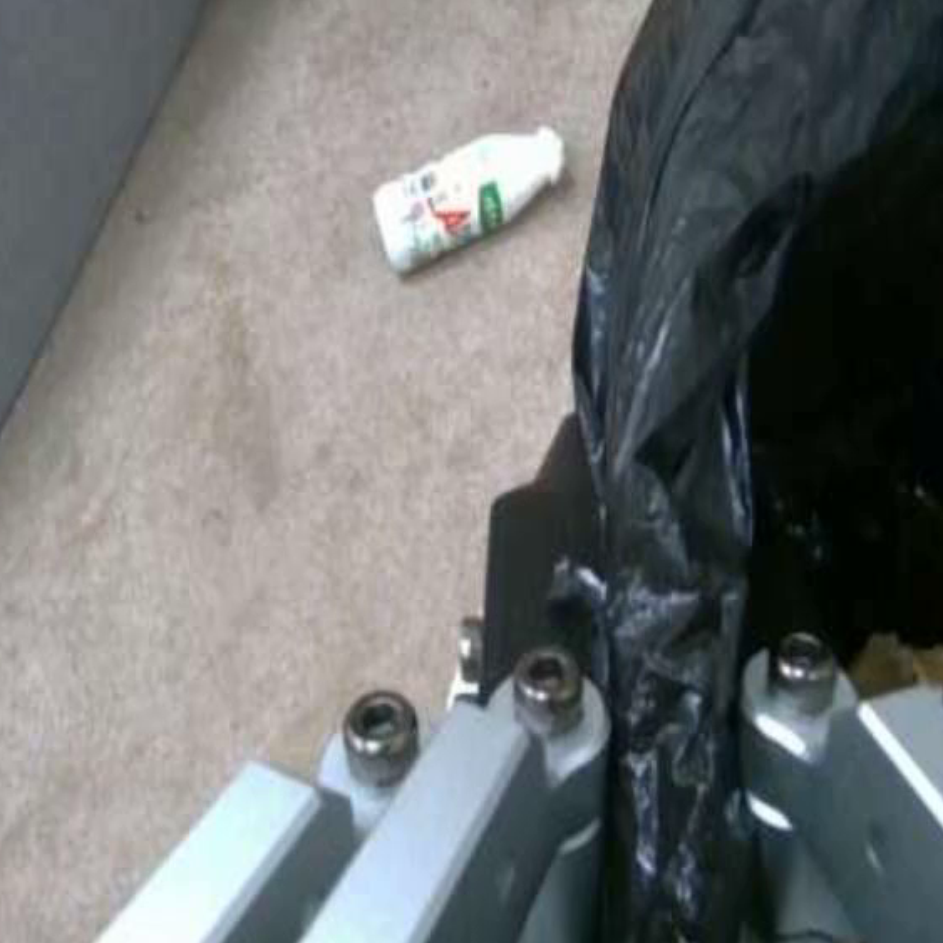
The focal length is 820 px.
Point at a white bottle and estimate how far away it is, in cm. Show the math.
Location: (446, 205)
Endpoints: (381, 234), (562, 146)
Span in pixels = √((562 − 381)² + (234 − 146)²) = 201 px
Actual span ≈ 14.6 cm
Distance = focal length × actual span ÷ span in pixels = 820 × 14.6 ÷ 201 = 59.6 cm
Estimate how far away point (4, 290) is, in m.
0.604
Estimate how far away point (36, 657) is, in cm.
53.0
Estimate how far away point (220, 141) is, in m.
0.745
